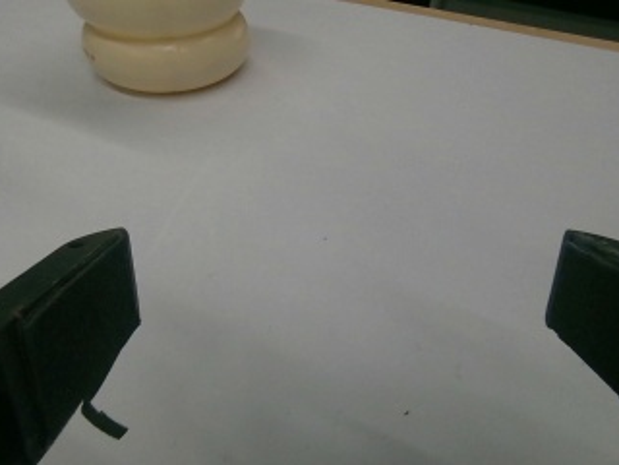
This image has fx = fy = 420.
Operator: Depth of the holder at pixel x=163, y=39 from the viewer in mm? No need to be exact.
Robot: Approx. 225 mm.
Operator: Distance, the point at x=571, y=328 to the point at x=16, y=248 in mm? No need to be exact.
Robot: Approx. 186 mm.
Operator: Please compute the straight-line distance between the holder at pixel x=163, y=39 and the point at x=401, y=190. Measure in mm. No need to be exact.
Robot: Approx. 151 mm.
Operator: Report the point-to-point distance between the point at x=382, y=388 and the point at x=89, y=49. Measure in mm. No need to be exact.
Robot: Approx. 241 mm.
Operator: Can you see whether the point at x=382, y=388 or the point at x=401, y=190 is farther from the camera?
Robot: The point at x=401, y=190.
